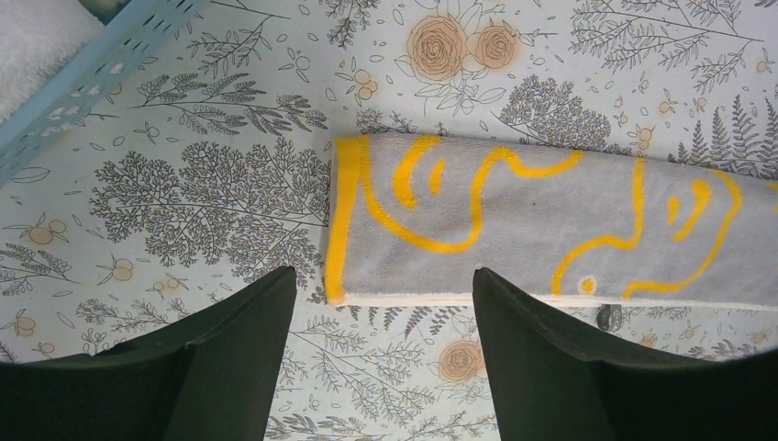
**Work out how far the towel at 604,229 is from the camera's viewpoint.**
12.2 in.

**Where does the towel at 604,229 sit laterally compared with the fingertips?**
6.7 in to the right.

